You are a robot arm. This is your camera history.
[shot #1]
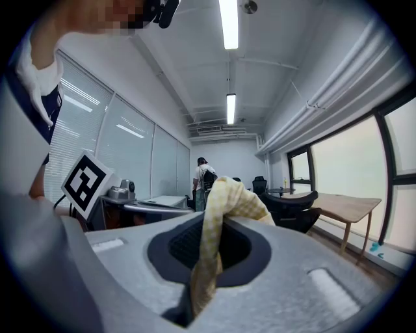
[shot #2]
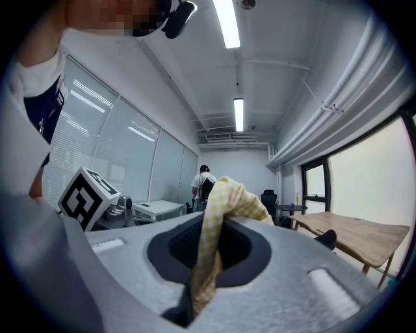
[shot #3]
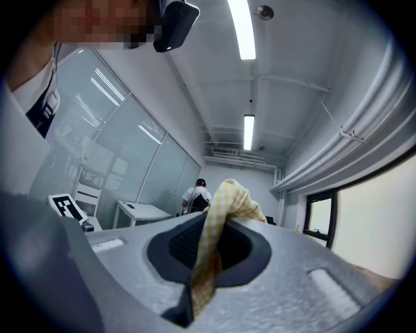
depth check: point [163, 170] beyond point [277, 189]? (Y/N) N
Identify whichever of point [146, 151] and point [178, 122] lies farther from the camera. point [178, 122]
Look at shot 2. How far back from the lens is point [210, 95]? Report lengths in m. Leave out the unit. 2.48
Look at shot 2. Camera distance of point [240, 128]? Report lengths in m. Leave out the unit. 2.78
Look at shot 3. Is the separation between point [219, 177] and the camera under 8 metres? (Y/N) Y
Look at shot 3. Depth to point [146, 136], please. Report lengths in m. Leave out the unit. 1.78
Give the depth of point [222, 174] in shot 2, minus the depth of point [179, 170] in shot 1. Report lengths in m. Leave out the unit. 0.73
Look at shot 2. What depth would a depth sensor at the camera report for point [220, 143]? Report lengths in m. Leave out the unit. 3.86
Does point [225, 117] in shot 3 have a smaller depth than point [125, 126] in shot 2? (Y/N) N
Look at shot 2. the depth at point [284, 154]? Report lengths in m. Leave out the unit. 2.21
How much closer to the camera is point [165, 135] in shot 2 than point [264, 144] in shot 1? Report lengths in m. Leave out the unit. 0.46
